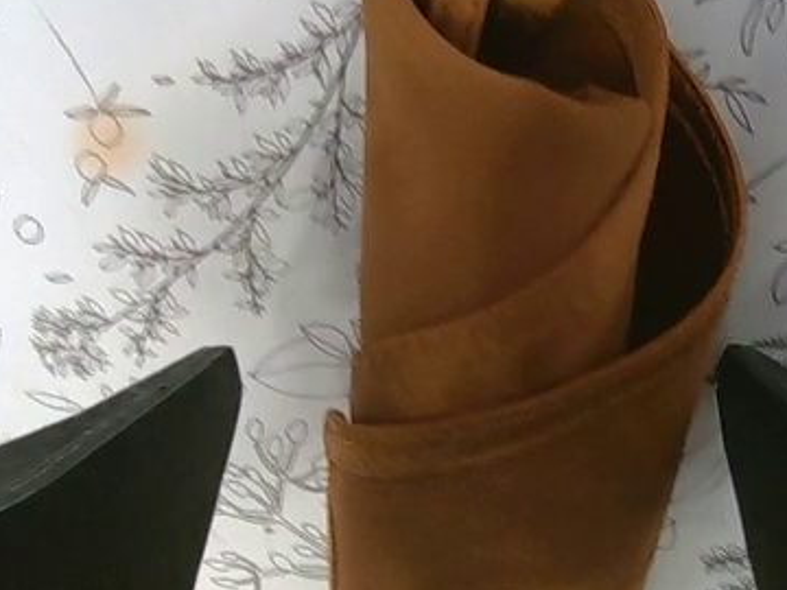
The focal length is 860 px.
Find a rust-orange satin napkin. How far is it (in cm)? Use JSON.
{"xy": [554, 221], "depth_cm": 11.1}
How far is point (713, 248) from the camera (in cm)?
13.9
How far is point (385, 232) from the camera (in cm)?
11.9
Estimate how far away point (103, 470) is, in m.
0.10
